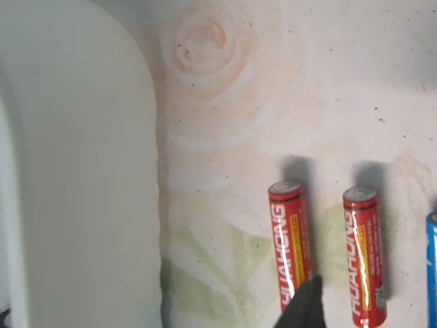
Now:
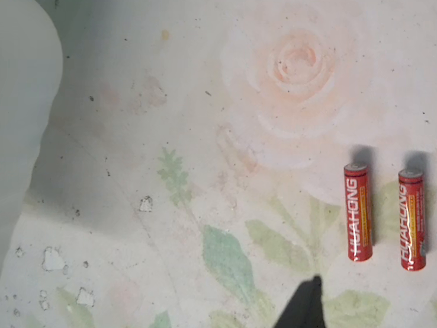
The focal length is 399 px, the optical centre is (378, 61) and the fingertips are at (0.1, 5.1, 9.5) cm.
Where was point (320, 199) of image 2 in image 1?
[243, 230]
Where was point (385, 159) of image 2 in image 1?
[326, 174]
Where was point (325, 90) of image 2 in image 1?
[241, 82]
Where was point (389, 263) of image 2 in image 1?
[339, 313]
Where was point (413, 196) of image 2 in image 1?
[363, 227]
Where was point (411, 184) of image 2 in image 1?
[361, 210]
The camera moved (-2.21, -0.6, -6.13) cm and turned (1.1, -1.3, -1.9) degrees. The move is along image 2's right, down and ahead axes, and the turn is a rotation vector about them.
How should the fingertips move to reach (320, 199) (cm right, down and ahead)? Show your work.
Match in image 1: (243, 230)
Lens distortion: small
Corrected for the turn = (243, 230) rotated by (-1.1, 1.3, 1.9) degrees = (246, 233)
Shift in x = 246 − 320 = -74 px
Pixels from centre = 246 − 378 = -132 px
Depth = (focal length × move right − pixels from centre × move ahead) ÷ shift = (399 × (-2.21) − (-132) × (-6.13)) ÷ (-74) = (-881.79 − 809.16) ÷ (-74) = -1690.95 ÷ (-74) = 22.9 cm
Right of the camera ≈ -3.3 cm
Down from the camera ≈ 7.3 cm
Offset = (right, down, depth) − fingertips = (-3.3, 7.3, 22.9) − (0.1, 5.1, 9.5) = (-3.4, 2.2, 13.4) cm
Between the fingers? no
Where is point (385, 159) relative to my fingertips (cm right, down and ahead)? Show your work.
Match in image 1: (326, 174)
Lens distortion: small
Corrected for the turn = (326, 174) rotated by (-1.1, 1.3, 1.9) degrees = (331, 180)
Shift in x = 331 − 385 = -54 px
Pixels from centre = 331 − 378 = -47 px
Depth = (focal length × move right − pixels from centre × move ahead) ÷ shift = (399 × (-2.21) − (-47) × (-6.13)) ÷ (-54) = (-881.79 − 288.11) ÷ (-54) = -1169.9 ÷ (-54) = 21.7 cm
Right of the camera ≈ 0.4 cm
Down from the camera ≈ 5.0 cm
Offset = (right, down, depth) − fingertips = (0.4, 5.0, 21.7) − (0.1, 5.1, 9.5) = (0.3, -0.1, 12.2) cm
Between the fingers? no
